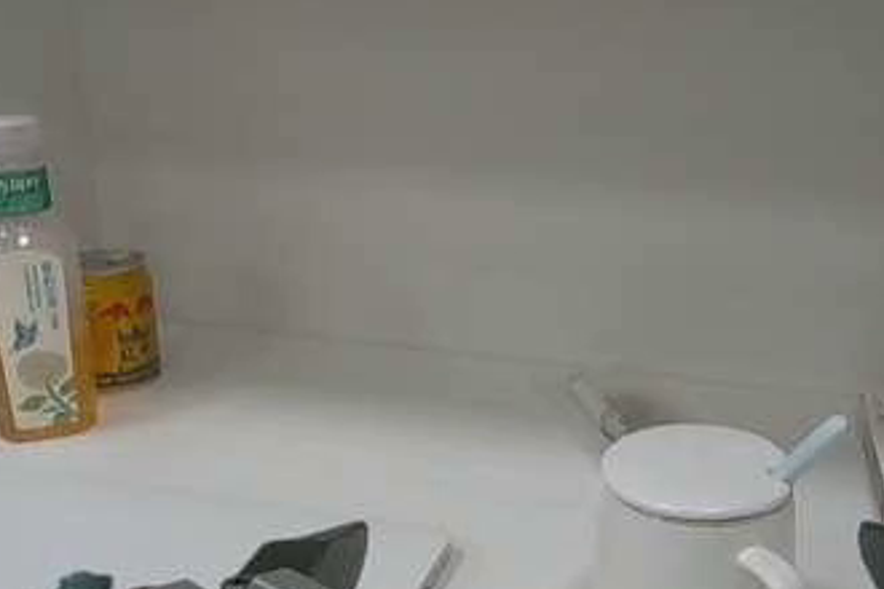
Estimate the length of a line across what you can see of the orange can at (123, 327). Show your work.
Actual size ≈ 9.5 cm
Opposite edges: (114, 250), (130, 383)
Apparent size = √((130 − 114)² + (383 − 250)²) = 134 px
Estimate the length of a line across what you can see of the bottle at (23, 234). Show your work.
Actual size ≈ 20.1 cm
Opposite edges: (10, 117), (48, 436)
Apparent size = √((48 − 10)² + (436 − 117)²) = 321 px
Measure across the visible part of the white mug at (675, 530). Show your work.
Actual size ≈ 8.2 cm
Opposite edges: (598, 530), (794, 530)
Apparent size = 794 − 598 = 196 px
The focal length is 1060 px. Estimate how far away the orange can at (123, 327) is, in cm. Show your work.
Depth = focal length × actual size ÷ apparent size = 1060 × 9.5 ÷ 134 = 75.1 cm
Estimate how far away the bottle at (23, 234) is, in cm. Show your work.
Depth = focal length × actual size ÷ apparent size = 1060 × 20.1 ÷ 321 = 66.4 cm
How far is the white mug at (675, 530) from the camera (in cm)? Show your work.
Depth = focal length × actual size ÷ apparent size = 1060 × 8.2 ÷ 196 = 44.3 cm
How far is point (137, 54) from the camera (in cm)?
81.5
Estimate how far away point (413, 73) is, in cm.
76.4
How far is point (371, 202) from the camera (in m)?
0.804
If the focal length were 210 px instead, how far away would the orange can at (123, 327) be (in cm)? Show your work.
Depth = focal length × actual size ÷ apparent size = 210 × 9.5 ÷ 134 = 14.9 cm
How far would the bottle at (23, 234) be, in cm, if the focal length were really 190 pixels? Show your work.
Depth = focal length × actual size ÷ apparent size = 190 × 20.1 ÷ 321 = 11.9 cm
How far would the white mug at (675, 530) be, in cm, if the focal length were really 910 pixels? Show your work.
Depth = focal length × actual size ÷ apparent size = 910 × 8.2 ÷ 196 = 38.1 cm
